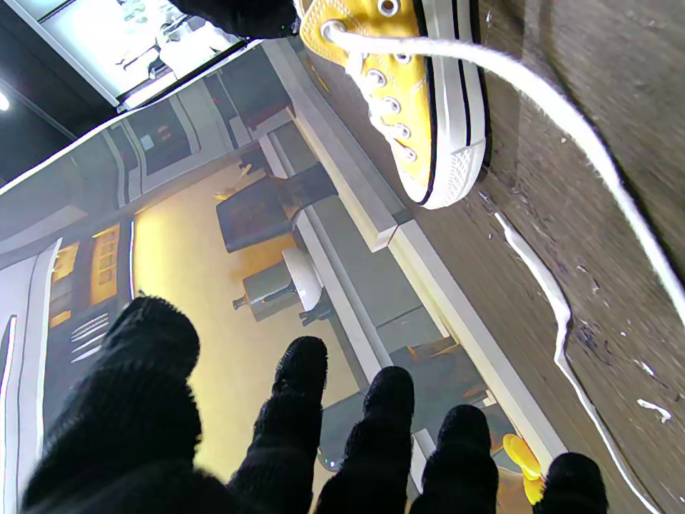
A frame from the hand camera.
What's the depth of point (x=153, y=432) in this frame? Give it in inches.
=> Maybe 2.3in.
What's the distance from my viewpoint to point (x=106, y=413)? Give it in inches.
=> Roughly 2.3in from the viewpoint.
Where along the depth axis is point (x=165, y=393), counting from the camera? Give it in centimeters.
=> 6.4cm.
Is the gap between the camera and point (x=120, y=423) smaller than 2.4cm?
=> No.
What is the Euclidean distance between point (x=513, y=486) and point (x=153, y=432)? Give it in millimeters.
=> I get 466mm.
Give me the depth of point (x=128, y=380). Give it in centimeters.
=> I'd estimate 6.2cm.
